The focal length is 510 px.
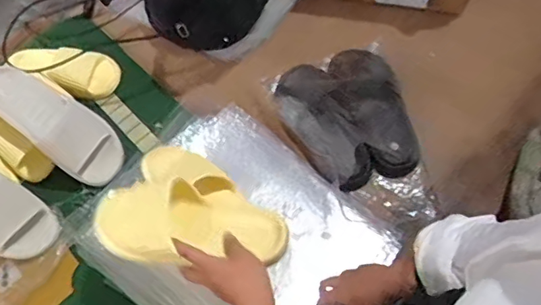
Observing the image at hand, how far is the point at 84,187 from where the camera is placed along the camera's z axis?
2.928ft

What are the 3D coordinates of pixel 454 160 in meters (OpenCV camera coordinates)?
(0.310, 0.013, 0.856)

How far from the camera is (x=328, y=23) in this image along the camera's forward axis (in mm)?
1045

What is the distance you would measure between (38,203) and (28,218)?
0.094ft

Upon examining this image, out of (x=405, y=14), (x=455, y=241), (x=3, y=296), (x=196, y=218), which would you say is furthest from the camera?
(x=405, y=14)

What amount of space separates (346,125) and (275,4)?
377 mm

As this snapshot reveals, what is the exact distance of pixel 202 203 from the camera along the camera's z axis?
26.46 inches

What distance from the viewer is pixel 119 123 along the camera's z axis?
97.5 cm

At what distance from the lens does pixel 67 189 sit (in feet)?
3.052

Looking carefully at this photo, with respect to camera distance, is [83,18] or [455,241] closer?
[455,241]

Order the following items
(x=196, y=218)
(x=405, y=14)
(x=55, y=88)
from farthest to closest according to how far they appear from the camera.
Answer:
1. (x=405, y=14)
2. (x=55, y=88)
3. (x=196, y=218)

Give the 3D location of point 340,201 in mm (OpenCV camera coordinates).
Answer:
(115, 80, 836)

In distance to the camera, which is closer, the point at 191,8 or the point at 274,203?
the point at 274,203

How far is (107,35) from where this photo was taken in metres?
1.061

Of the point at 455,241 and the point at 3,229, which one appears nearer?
the point at 455,241

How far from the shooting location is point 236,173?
2.861 feet

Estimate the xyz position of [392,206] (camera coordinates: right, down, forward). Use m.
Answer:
(0.201, 0.088, 0.835)

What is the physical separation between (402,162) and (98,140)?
1.710 feet

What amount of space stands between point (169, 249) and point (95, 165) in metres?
0.324

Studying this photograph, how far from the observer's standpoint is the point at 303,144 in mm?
859

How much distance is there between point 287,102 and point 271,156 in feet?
0.319

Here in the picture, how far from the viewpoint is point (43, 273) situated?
0.827m

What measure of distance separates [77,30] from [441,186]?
2.615ft
